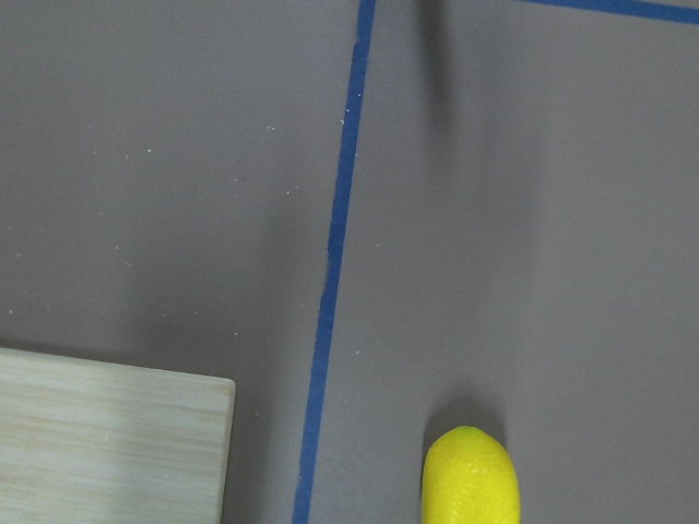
- From the camera, how far is the spot at x=252, y=481? Round it.
- 31 centimetres
- Work out how far the spot at x=534, y=218 is from the camera's viewpoint. Round it.
- 31 centimetres
- What is the distance between the camera and the spot at x=275, y=128? Round it.
- 32 centimetres
- Measure how far the spot at x=581, y=402 and the spot at x=169, y=185 are from each other. Round it.
- 29 centimetres
